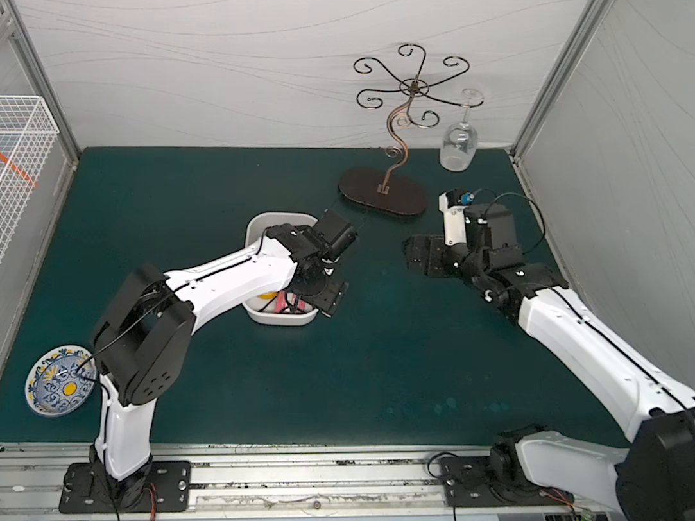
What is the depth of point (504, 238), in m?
0.65
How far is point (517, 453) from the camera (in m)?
0.65
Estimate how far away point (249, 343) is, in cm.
92.2
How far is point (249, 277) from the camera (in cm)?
57.1
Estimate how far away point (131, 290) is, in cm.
50.2
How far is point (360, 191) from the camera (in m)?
1.13
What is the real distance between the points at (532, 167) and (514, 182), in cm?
10.2
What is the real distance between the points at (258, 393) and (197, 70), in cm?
69.8
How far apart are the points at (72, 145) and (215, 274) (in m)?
0.84
